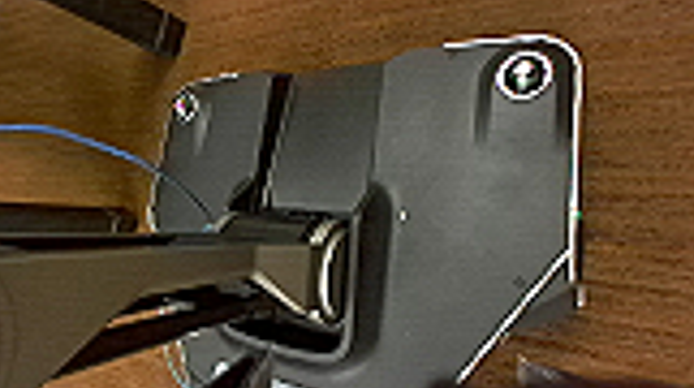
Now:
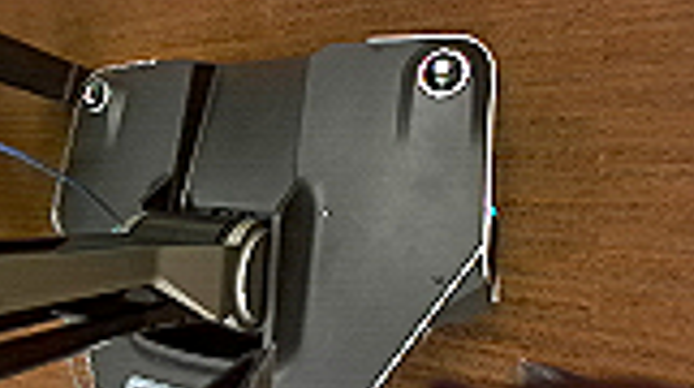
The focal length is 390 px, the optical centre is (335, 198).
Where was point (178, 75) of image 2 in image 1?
[259, 86]
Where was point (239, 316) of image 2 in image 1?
[322, 310]
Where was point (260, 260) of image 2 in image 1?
[341, 259]
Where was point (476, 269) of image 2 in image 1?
[561, 273]
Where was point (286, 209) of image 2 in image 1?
[364, 211]
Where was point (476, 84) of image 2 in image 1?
[559, 84]
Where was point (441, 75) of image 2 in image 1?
[523, 78]
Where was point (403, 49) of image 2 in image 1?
[480, 53]
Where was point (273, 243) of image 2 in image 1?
[352, 243]
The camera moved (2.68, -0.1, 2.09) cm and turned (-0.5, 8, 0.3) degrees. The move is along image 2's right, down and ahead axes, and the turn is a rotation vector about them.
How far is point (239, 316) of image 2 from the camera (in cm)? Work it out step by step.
Same point in image 1: (322, 310)
Lens distortion: small
With the camera's turn undone = (322, 310) rotated by (0.5, -8, -0.3) degrees = (268, 308)
Disparity in x = 268 − 239 = 29 px
Pixels from centre = 268 − 335 = -67 px
Depth = (focal length × move right − pixels from centre × move ahead) ÷ disparity = (390 × 2.68 − (-67) × 2.09) ÷ 29 = (1045.2 − (-140.03)) ÷ 29 = 1185.23 ÷ 29 = 40.9 cm
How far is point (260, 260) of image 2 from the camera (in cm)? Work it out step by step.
Same point in image 1: (341, 259)
Lens distortion: small
With the camera's turn undone = (341, 259) rotated by (0.5, -8, -0.3) degrees = (287, 256)
Disparity in x = 287 − 260 = 27 px
Pixels from centre = 287 − 335 = -48 px
Depth = (focal length × move right − pixels from centre × move ahead) ÷ disparity = (390 × 2.68 − (-48) × 2.09) ÷ 27 = (1045.2 − (-100.32)) ÷ 27 = 1145.52 ÷ 27 = 42.4 cm
